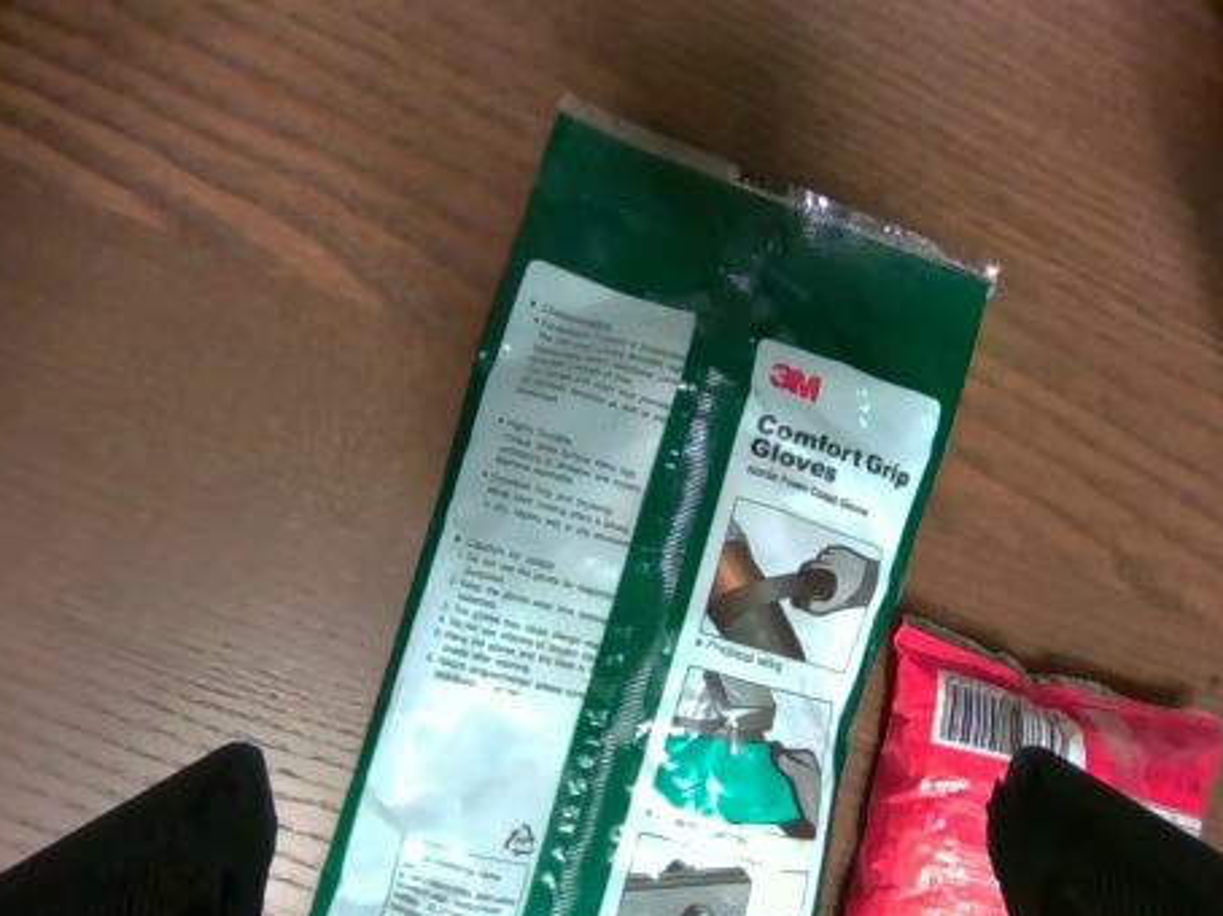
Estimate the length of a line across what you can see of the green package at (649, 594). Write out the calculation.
Actual span ≈ 13.2 cm
Edge pixels: (428, 532), (874, 658)
Apparent span = √((874 - 428)² + (658 - 532)²) = 463 px
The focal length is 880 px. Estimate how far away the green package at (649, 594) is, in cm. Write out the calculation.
Distance = focal length × actual span / apparent span = 880 × 13.2 / 463 = 25.1 cm
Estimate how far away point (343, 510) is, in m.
0.240
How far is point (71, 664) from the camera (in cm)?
22.5
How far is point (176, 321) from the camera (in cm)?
23.4
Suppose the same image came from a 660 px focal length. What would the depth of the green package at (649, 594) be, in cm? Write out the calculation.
Distance = focal length × actual span / apparent span = 660 × 13.2 / 463 = 18.8 cm
